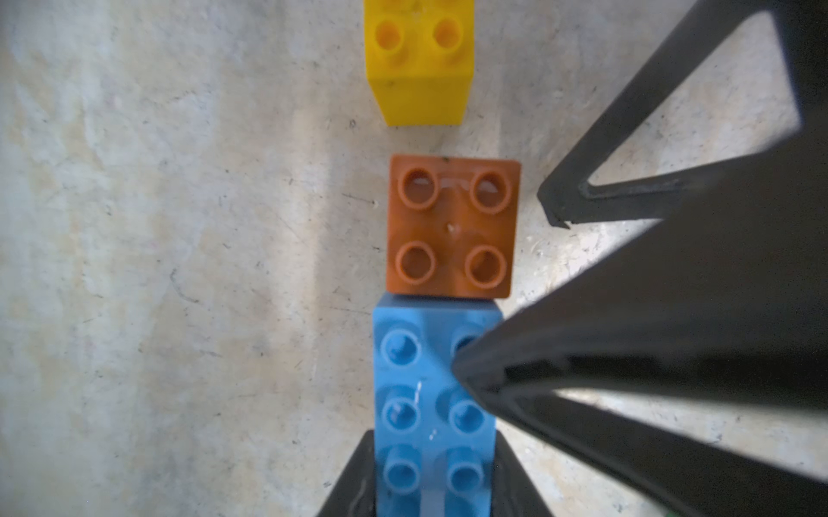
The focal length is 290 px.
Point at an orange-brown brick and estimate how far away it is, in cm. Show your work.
Position in the image: (455, 216)
Edges: (388, 223), (515, 230)
Span in pixels = √((515 - 388)² + (230 - 223)²) = 127 px
Physical span ≈ 2.8 cm
Depth = focal length × physical span / span in pixels = 290 × 2.8 / 127 = 6.4 cm
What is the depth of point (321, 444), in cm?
13.4
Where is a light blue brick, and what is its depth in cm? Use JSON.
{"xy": [435, 429], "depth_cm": 6.7}
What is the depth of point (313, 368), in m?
0.13
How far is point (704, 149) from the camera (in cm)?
11.5
